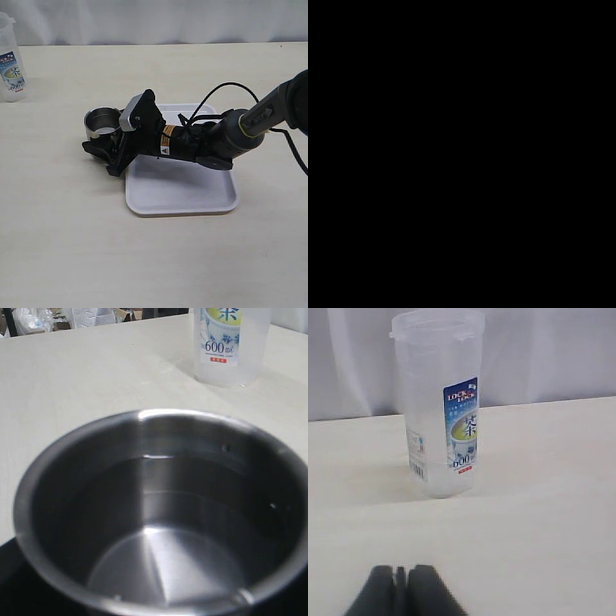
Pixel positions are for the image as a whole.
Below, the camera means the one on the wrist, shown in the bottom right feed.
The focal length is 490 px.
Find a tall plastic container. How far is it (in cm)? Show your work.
Pixel: (439, 404)
Endpoints: (437, 310), (437, 497)
Size in the image = 497 - 310 = 187 px
Actual size ≈ 17.9 cm
Distance = focal length × actual size / size in the image = 490 × 17.9 / 187 = 46.9 cm
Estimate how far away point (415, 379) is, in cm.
43.6
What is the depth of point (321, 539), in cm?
45.4
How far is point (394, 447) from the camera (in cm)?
60.0
